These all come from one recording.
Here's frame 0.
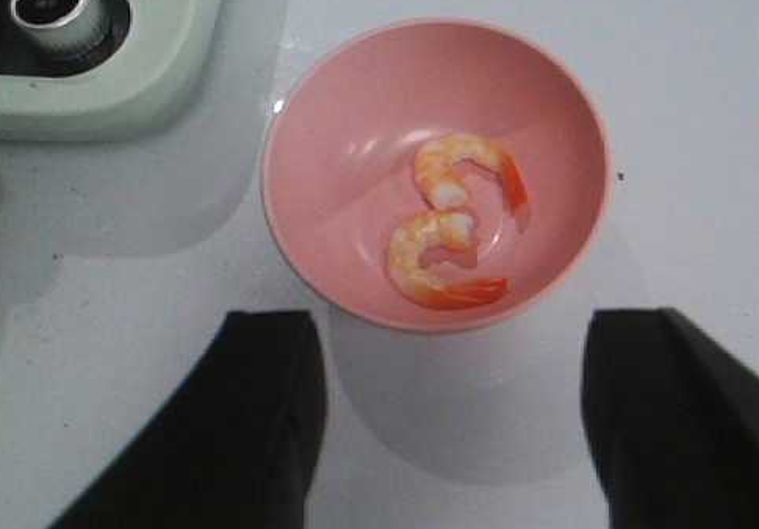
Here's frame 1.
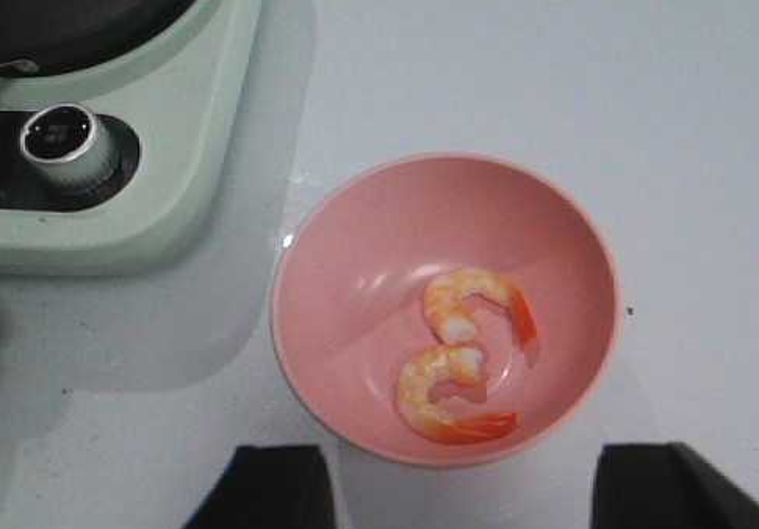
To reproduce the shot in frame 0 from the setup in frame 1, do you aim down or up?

down

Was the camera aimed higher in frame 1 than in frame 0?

yes

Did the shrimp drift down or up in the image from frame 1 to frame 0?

up

